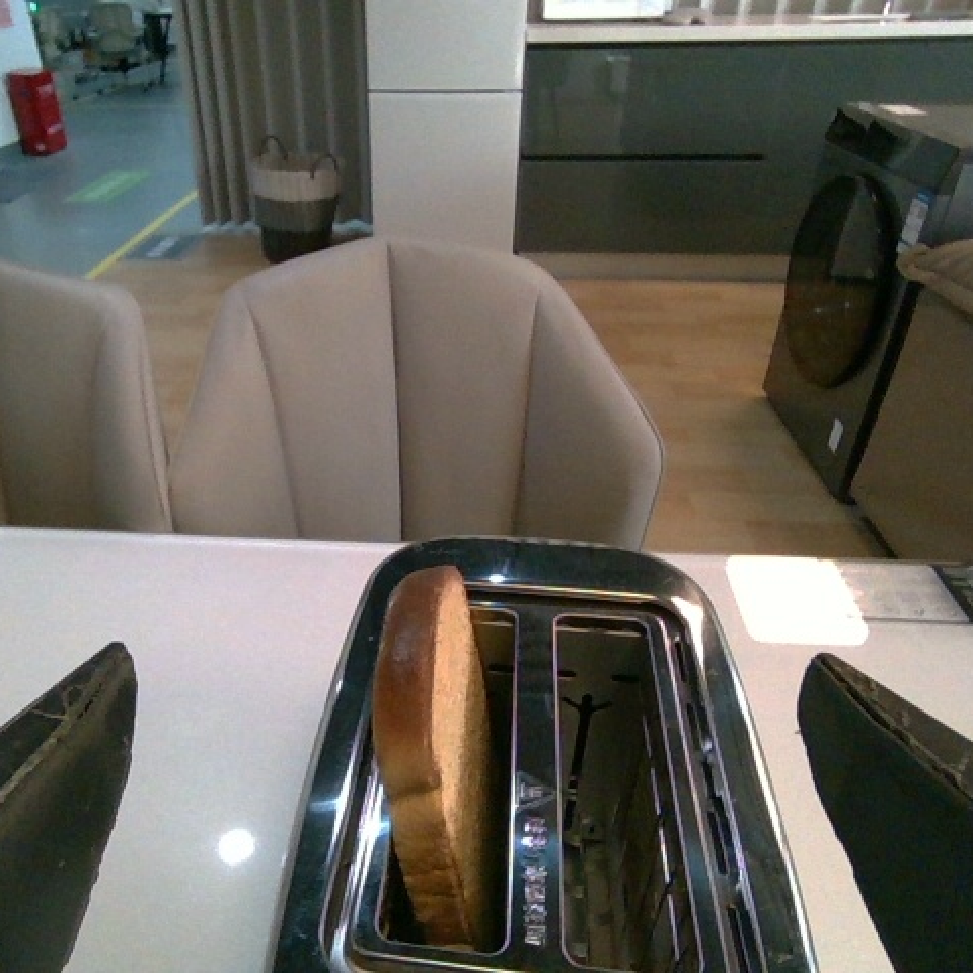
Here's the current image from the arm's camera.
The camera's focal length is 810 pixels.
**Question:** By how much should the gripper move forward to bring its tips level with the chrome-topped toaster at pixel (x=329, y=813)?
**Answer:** ~9.5 centimetres

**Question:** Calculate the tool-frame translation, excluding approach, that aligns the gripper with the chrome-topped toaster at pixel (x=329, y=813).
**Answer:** 3.1 centimetres to the left, then 14.5 centimetres down

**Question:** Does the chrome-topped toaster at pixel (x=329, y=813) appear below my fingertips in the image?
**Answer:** yes

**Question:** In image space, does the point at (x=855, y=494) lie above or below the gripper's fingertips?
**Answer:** above

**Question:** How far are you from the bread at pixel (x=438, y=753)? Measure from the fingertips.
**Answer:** ~15.1 centimetres

